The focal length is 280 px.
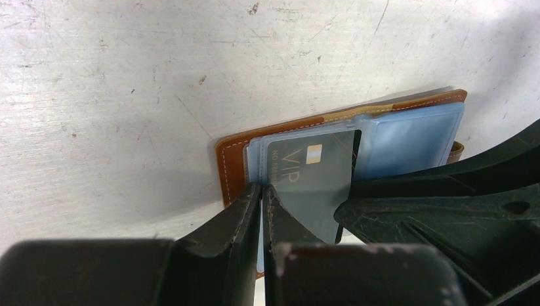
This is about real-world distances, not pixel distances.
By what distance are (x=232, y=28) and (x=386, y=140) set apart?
109mm

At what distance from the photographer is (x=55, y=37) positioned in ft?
0.293

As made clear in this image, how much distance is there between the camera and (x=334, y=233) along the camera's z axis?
19.1cm

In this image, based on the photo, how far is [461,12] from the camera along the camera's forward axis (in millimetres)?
154

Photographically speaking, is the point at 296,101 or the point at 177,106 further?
the point at 296,101

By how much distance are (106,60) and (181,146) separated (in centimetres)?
4.4

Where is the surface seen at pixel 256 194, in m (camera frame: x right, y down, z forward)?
(-0.006, 0.018, 0.126)

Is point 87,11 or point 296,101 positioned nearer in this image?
point 87,11

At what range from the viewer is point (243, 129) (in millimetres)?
134

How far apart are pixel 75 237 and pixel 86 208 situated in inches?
0.67

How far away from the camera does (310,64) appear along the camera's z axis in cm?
13.2

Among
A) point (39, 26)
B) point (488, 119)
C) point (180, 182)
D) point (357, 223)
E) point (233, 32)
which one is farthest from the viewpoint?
point (488, 119)

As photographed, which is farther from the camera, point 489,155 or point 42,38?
point 489,155

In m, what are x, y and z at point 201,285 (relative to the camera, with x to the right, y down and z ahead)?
(-0.012, 0.023, 0.050)

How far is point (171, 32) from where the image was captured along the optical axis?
102 mm

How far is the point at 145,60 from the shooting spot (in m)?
0.103

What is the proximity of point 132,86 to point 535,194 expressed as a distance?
0.565ft

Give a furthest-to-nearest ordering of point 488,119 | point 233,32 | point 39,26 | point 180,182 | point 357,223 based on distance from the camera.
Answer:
point 488,119 → point 357,223 → point 180,182 → point 233,32 → point 39,26

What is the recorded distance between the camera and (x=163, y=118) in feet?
0.382

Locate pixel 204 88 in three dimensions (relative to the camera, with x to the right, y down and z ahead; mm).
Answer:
(-27, -27, 117)

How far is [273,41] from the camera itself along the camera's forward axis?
0.119 metres

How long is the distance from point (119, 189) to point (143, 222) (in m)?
0.023

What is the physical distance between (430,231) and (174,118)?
0.132m
